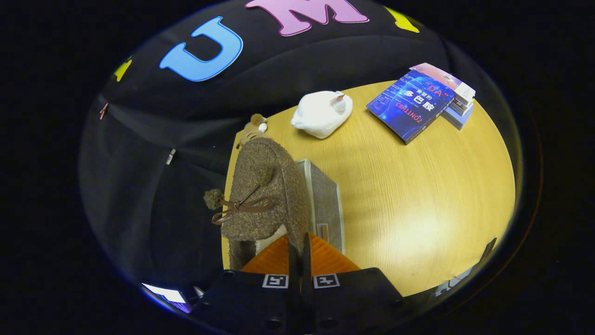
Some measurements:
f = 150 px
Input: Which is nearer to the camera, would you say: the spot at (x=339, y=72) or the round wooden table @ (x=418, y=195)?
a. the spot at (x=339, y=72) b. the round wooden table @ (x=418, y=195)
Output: b.
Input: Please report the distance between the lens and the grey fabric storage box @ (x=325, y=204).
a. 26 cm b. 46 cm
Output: a.
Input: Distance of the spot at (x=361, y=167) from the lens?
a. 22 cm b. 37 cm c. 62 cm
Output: b.
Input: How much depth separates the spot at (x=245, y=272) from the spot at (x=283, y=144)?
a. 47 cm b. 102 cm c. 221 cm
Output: a.
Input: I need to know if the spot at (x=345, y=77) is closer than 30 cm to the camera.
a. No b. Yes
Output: a.
